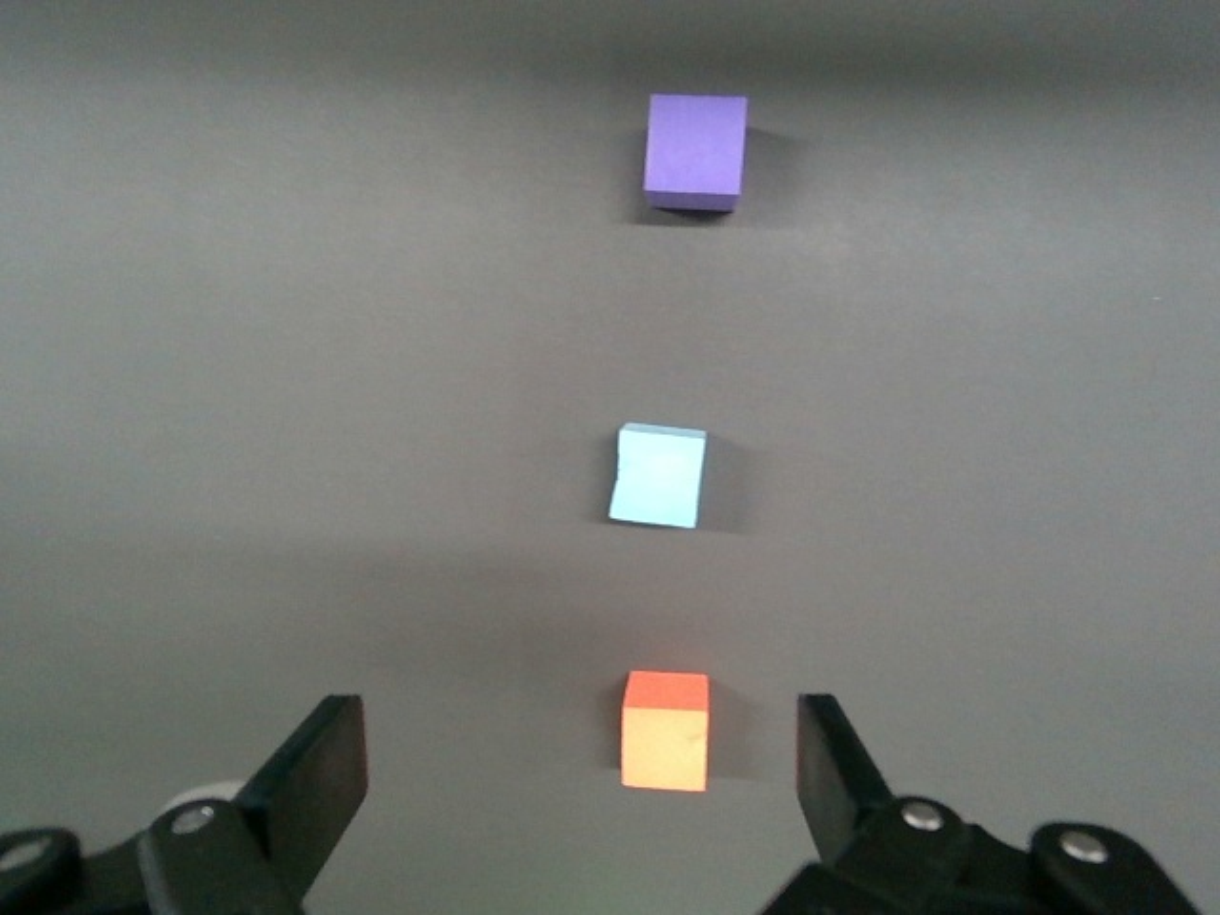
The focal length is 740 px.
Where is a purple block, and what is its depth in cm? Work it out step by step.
Position in the image: (696, 132)
Endpoints: (646, 149), (743, 156)
Apparent size = sqrt((743 - 646)**2 + (156 - 149)**2) = 97 px
Actual size ~ 6.2 cm
Distance from the camera = focal length * actual size / apparent size = 740 * 6.2 / 97 = 47.3 cm
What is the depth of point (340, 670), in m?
0.613
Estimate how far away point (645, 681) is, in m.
0.570
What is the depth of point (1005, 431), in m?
0.528
